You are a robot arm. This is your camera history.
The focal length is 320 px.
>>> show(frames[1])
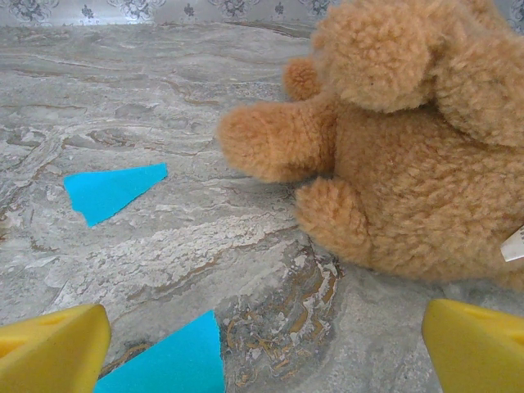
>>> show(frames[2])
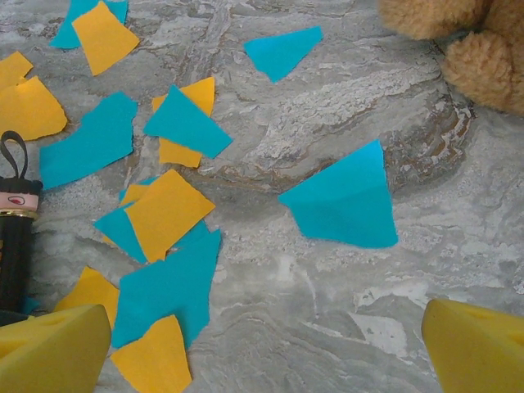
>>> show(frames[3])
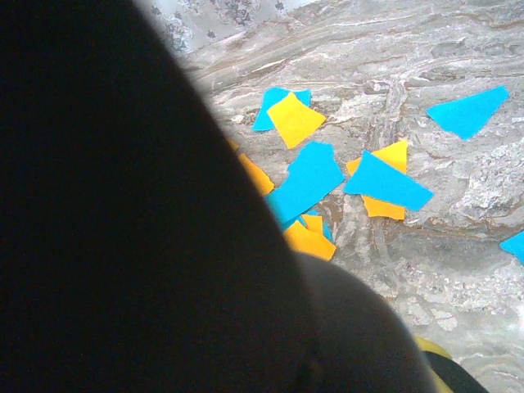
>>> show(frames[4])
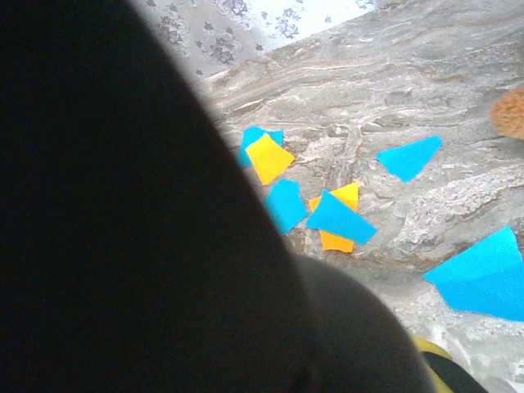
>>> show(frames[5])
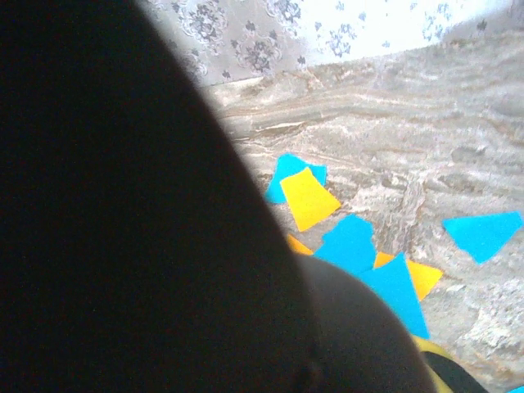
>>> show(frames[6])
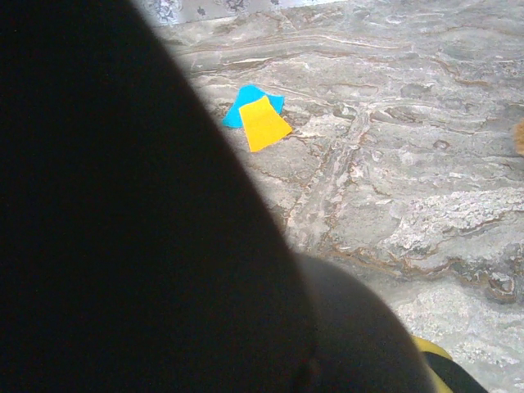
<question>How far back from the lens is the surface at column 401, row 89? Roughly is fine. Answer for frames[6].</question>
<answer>357mm</answer>
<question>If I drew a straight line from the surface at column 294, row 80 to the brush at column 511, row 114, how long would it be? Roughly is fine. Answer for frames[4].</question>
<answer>281mm</answer>
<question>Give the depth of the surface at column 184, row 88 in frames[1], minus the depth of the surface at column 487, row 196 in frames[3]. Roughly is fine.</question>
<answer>53mm</answer>
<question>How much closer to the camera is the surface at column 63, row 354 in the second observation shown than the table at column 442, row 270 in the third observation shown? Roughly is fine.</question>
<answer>157mm</answer>
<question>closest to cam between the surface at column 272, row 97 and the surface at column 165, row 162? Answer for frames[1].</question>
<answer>the surface at column 165, row 162</answer>
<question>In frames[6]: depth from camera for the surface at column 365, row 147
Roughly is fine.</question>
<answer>329mm</answer>
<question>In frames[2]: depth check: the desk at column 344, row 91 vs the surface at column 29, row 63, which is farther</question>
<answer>the surface at column 29, row 63</answer>
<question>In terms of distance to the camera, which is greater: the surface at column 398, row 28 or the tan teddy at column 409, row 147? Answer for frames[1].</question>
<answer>the tan teddy at column 409, row 147</answer>
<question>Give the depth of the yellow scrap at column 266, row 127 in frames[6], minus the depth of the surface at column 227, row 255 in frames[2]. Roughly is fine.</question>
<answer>149mm</answer>
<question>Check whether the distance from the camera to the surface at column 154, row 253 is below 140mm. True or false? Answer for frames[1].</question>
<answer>false</answer>
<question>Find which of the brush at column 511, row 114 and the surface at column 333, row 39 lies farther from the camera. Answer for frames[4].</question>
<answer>the surface at column 333, row 39</answer>
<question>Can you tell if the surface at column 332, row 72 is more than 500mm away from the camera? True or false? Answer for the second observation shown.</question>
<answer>false</answer>
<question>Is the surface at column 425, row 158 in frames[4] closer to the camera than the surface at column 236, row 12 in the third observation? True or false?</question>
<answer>true</answer>
